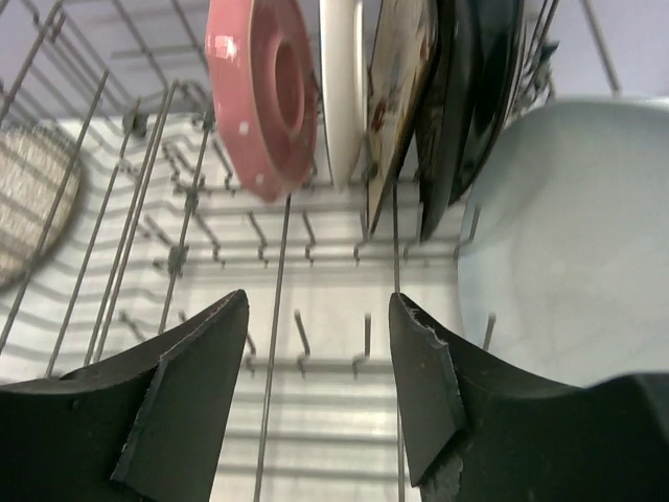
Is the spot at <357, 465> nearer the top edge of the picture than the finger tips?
No.
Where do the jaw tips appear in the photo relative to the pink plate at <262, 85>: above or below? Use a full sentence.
In the photo, the jaw tips are below the pink plate at <262, 85>.
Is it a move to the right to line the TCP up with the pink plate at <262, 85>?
No.
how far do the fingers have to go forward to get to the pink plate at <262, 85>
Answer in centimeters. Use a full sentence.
The axial distance from the jaws to the pink plate at <262, 85> is 20.1 cm.
